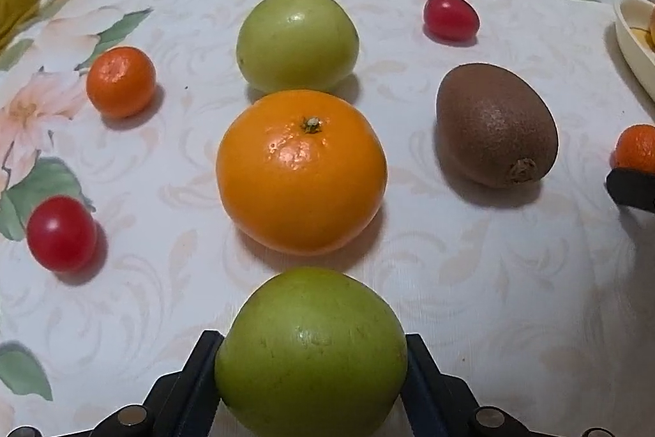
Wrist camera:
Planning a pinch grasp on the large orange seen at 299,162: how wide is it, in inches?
2.1in
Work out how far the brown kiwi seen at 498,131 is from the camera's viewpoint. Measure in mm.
130mm
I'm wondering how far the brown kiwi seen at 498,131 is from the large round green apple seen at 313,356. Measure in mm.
106mm
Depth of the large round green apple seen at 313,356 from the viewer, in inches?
3.3in
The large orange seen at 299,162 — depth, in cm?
11.2cm
